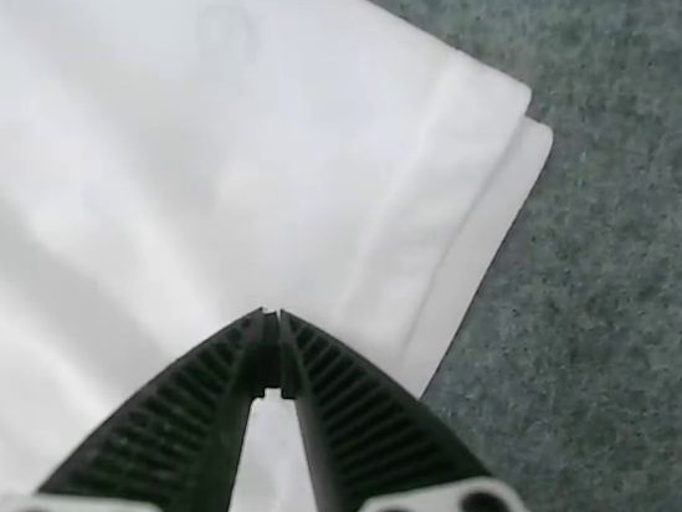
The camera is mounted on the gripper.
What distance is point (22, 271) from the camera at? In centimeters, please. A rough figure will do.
12 cm

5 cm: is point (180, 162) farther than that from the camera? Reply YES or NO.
YES

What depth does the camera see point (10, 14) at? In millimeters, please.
114 mm

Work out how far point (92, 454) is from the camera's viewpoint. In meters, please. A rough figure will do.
0.09 m

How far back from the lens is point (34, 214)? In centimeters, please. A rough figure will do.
12 cm

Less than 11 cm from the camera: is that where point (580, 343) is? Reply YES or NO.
NO

